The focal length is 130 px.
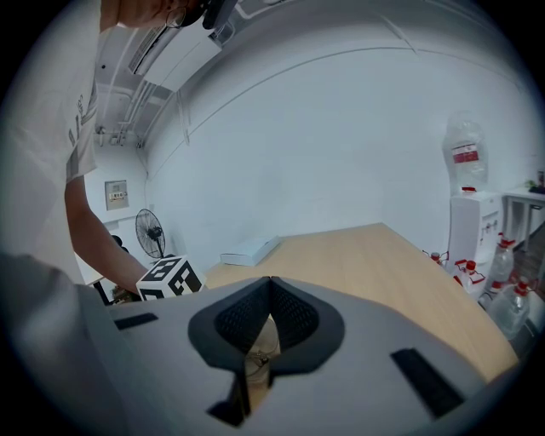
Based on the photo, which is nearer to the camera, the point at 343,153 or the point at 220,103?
the point at 343,153

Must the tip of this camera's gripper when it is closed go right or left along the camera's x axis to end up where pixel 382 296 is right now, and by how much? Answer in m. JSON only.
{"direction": "right", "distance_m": 0.262}

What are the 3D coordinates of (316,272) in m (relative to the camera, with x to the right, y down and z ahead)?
(0.152, 0.200, 0.420)

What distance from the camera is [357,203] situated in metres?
0.745

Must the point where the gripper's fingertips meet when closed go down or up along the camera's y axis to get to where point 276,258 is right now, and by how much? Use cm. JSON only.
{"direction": "down", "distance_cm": 16.4}

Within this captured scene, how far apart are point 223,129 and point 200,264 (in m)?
1.666

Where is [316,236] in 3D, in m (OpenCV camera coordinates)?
(0.278, 0.134, 0.802)

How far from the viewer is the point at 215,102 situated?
1.044 metres

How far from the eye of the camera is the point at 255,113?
2.978 ft

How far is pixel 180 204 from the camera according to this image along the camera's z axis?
4.984 ft

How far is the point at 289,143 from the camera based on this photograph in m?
0.852

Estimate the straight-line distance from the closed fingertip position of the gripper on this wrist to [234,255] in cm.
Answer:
59.1

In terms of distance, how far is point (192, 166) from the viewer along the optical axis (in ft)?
4.296

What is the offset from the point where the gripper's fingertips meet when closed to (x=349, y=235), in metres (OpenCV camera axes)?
(0.440, 0.060, 0.558)

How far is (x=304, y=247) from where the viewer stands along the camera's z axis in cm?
67.6

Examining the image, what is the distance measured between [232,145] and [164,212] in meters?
1.724

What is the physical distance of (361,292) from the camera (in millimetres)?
258

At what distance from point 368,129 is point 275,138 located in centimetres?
65.1

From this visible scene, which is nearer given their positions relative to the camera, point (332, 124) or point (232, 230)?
point (332, 124)

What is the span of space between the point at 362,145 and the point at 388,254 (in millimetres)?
676

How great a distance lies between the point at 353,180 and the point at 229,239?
1178 mm

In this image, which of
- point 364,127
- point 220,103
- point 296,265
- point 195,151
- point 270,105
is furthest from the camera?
point 195,151

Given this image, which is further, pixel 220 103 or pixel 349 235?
pixel 220 103

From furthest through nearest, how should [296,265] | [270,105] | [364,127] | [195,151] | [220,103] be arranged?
[195,151] > [220,103] > [270,105] > [364,127] > [296,265]

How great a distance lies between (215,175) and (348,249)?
4.114ft

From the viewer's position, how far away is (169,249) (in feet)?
6.374

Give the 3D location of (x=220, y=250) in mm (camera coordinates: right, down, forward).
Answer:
(-588, 389, 1335)
